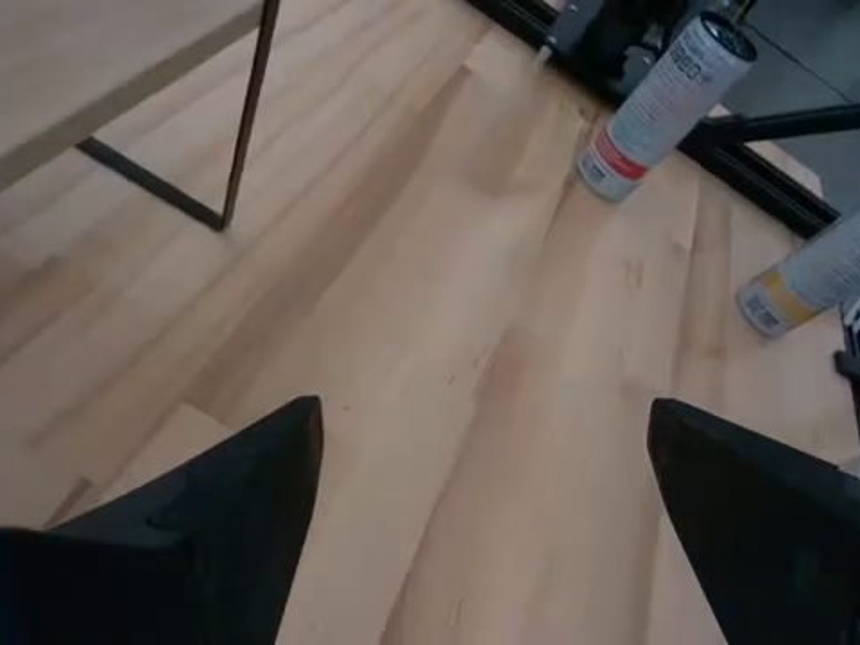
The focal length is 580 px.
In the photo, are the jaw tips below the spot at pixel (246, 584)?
No.
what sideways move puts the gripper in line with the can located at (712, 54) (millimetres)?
181 mm right.
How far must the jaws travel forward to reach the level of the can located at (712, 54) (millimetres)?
The can located at (712, 54): 363 mm.
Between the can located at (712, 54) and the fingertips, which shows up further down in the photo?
The fingertips are further down in the photo.
